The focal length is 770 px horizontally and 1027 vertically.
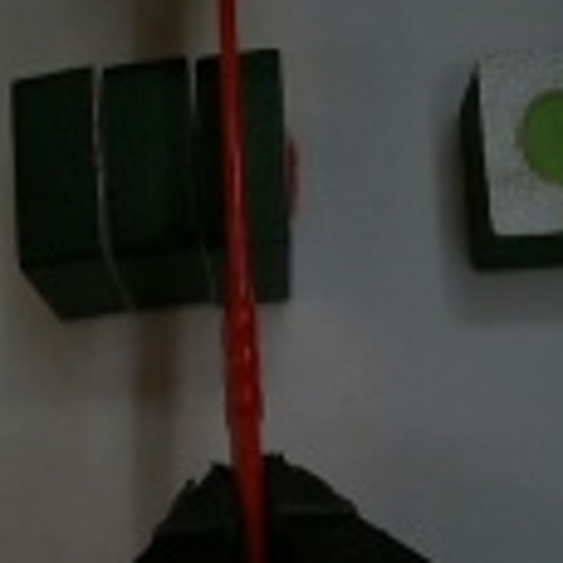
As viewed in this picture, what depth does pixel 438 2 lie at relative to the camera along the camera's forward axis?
0.678 ft

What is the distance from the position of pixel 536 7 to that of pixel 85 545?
15.1 centimetres

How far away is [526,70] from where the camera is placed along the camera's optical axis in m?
0.18

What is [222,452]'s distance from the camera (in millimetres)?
181

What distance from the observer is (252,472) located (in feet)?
0.39

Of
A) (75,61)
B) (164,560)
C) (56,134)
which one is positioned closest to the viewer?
(164,560)

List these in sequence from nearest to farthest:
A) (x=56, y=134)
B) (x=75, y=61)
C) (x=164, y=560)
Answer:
1. (x=164, y=560)
2. (x=56, y=134)
3. (x=75, y=61)

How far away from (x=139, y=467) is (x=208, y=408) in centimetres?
2.0

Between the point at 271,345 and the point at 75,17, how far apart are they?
0.09 meters

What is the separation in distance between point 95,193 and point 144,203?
0.01 m

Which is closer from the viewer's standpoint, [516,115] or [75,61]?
[516,115]

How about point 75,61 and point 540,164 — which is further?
point 75,61

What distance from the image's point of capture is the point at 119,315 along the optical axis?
18.9cm

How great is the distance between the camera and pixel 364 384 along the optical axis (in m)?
0.18

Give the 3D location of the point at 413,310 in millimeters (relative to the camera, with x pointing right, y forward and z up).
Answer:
(31, 189, -6)

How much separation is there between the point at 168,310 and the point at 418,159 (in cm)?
6.8

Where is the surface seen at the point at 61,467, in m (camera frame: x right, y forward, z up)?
(-0.054, 0.180, -0.034)

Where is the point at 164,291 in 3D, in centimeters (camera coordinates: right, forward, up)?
(-2.8, 18.0, -0.2)

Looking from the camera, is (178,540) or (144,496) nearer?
(178,540)

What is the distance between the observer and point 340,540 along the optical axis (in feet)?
0.33

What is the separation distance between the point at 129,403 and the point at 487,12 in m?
0.12

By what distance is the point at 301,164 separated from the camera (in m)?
0.20

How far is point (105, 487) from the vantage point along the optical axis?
0.589 feet
